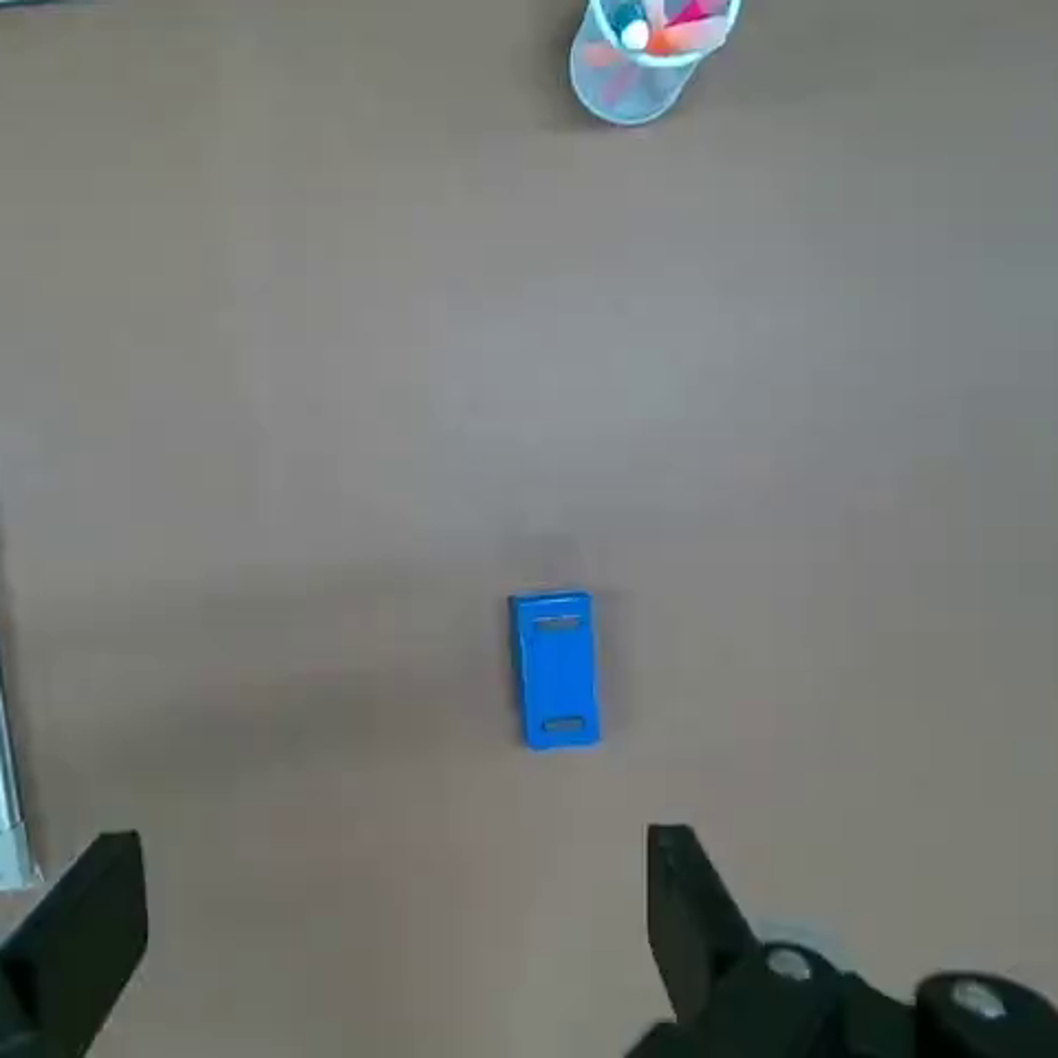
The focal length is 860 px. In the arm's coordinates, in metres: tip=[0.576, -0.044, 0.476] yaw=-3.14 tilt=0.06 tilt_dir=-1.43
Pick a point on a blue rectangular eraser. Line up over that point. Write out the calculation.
Blue rectangular eraser: at (552, 622)
Where the gripper would land: (446, 569)
Error right in the image ≈ 0.073 m
Error up in the image ≈ -0.035 m
Image right, in the arm's axes = (cos(yaw), sin(yaw)) = (cos(-3.14), sin(-3.14)) = (-1.000, -0.002)
Image up, in the arm's axes = (-sin(yaw), cos(yaw)) = (0.002, -1.000)
Move = error right × image right + error up × image up = 0.073 × (-1.000, -0.002) + (-0.035) × (0.002, -1.000) = (-0.073, 0.035) m
New position = tip + move = (0.576, -0.044) + (-0.073, 0.035) = (0.503, -0.009) m
Distance to move = √((-0.073)² + 0.035²) = 0.081 m
Lined up before the move (within 0.02 m)? 0.081 ≥ 0.02, so no
